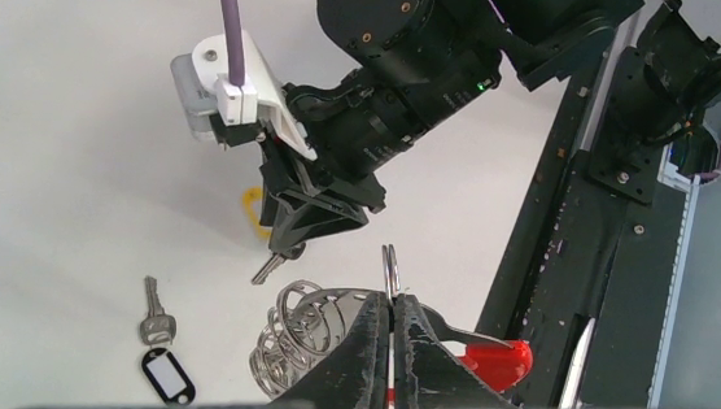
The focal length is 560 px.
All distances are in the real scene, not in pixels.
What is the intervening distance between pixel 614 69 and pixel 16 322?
0.60 m

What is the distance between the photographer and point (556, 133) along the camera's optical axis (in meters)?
0.56

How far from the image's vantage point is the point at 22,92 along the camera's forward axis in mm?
492

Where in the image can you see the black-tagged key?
[158, 356]

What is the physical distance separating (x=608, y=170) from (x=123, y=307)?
0.45m

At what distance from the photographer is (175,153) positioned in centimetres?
48.5

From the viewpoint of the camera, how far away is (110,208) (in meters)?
0.45

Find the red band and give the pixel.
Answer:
(493, 359)

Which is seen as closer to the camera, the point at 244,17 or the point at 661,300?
the point at 661,300

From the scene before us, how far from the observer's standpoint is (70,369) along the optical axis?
39.2 cm

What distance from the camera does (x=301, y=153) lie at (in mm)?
329

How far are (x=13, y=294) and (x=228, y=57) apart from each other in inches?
10.31

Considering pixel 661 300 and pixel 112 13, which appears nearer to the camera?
pixel 661 300

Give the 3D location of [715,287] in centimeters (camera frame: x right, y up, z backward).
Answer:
(33.1, -7.7, -49.1)

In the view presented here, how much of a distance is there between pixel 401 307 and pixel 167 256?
1.139 ft

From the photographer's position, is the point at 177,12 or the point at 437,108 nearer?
the point at 437,108

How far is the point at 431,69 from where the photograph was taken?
284 millimetres

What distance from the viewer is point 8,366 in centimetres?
38.7

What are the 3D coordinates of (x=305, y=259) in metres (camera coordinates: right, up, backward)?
(-0.044, -0.045, -0.456)
